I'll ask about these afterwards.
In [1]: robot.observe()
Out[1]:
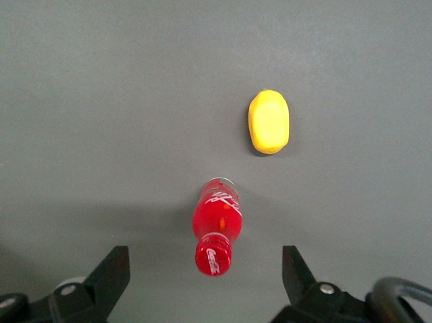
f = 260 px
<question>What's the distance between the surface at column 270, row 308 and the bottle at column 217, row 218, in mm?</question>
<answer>Roughly 254 mm.</answer>
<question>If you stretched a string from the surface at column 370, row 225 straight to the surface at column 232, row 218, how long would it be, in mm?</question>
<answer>Roughly 254 mm.</answer>
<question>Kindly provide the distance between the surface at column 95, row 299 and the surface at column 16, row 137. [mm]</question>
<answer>Roughly 364 mm.</answer>
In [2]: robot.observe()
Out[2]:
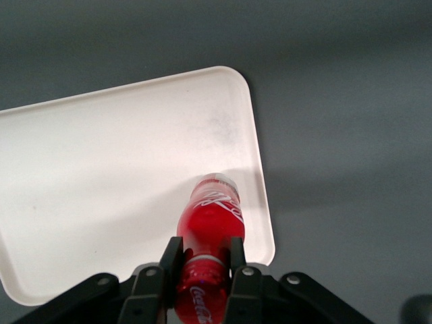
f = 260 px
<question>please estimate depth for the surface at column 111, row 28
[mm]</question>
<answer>Roughly 299 mm.</answer>
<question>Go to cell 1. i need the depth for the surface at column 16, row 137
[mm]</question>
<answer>Roughly 364 mm.</answer>
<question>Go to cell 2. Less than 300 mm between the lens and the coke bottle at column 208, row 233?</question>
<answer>Yes.</answer>
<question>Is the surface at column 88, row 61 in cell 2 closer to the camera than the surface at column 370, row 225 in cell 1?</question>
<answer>Yes.</answer>
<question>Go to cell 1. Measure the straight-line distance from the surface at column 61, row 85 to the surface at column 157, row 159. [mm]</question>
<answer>Roughly 164 mm.</answer>
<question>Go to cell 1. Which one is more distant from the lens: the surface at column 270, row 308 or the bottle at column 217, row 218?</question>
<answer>The surface at column 270, row 308.</answer>
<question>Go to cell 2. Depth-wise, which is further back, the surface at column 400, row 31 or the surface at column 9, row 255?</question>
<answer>The surface at column 9, row 255.</answer>
